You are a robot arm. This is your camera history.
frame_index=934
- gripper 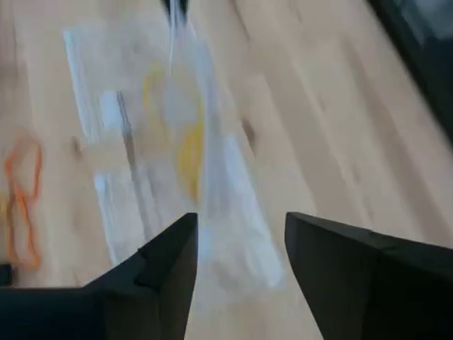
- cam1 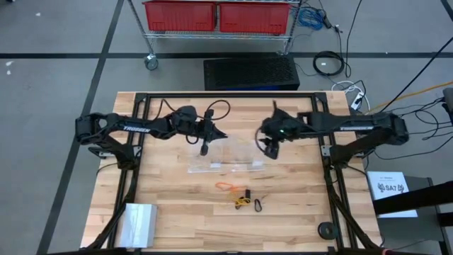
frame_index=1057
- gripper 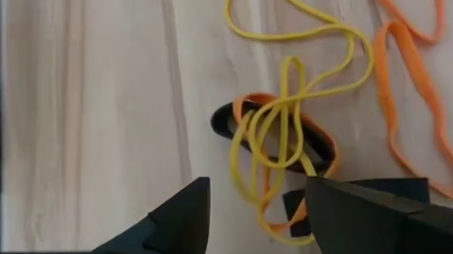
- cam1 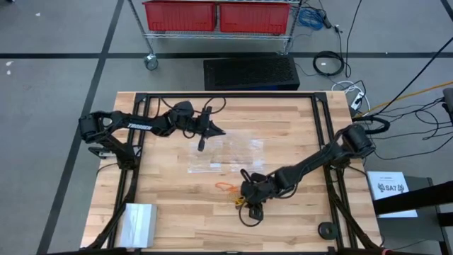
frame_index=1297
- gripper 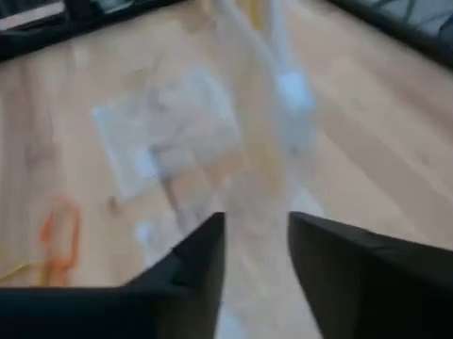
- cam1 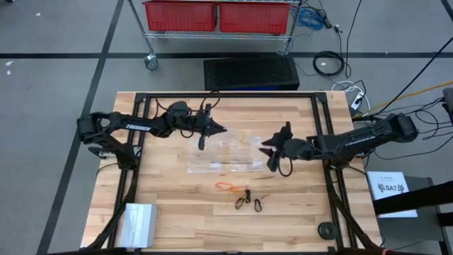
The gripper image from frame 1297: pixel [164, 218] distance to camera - 28.2 cm
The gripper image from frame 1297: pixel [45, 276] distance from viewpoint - 26.1 cm
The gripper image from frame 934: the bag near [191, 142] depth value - 32.9 cm
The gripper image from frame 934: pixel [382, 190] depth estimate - 33.3 cm
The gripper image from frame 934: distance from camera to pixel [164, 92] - 34.6 cm
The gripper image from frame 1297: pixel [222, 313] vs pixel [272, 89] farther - pixel [272, 89]
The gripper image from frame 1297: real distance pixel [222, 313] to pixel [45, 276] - 15.7 cm
